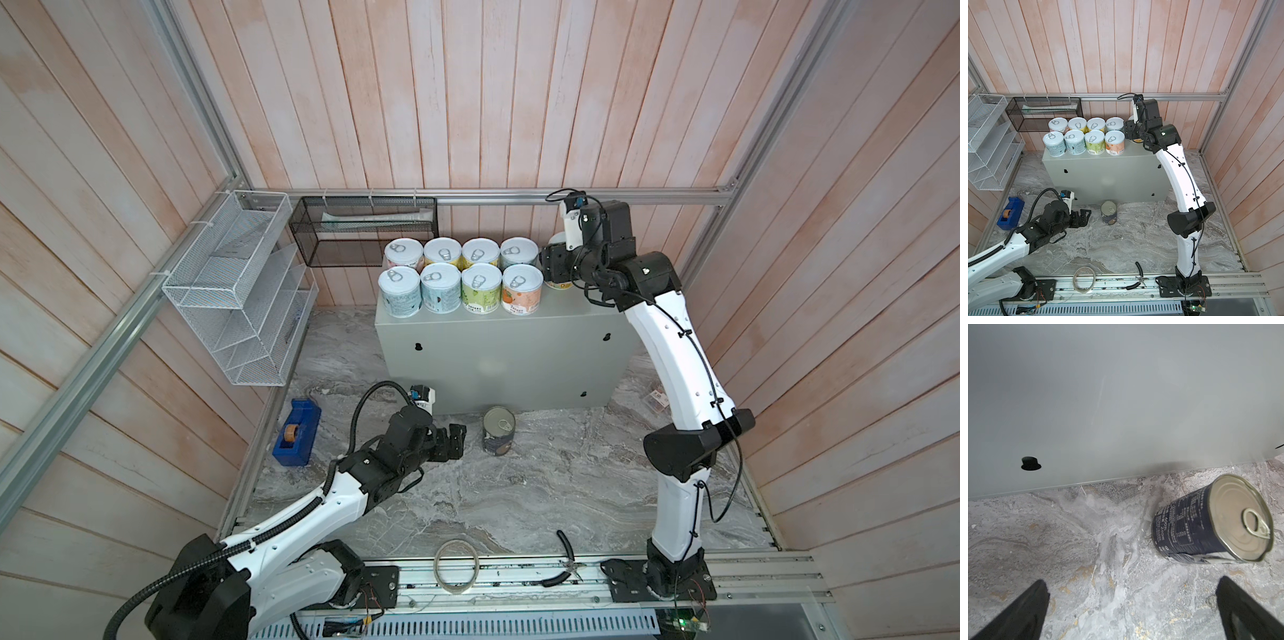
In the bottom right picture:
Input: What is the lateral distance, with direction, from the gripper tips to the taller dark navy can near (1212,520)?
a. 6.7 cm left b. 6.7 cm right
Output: b. 6.7 cm right
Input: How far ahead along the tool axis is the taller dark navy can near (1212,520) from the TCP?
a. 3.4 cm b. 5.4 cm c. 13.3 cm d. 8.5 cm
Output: b. 5.4 cm
